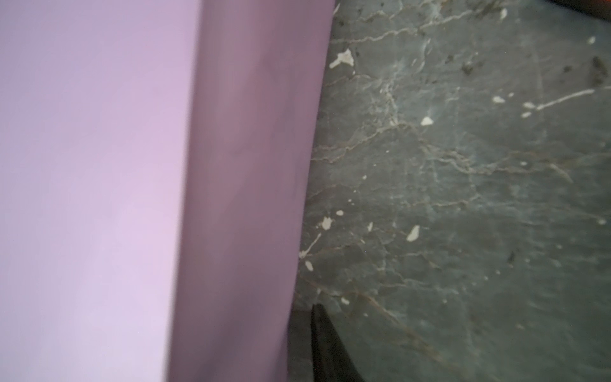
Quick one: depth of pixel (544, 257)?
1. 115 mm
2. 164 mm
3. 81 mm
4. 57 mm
3
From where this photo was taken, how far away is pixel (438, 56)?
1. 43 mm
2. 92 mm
2
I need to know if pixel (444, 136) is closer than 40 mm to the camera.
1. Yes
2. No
2
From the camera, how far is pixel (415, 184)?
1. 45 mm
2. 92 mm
2
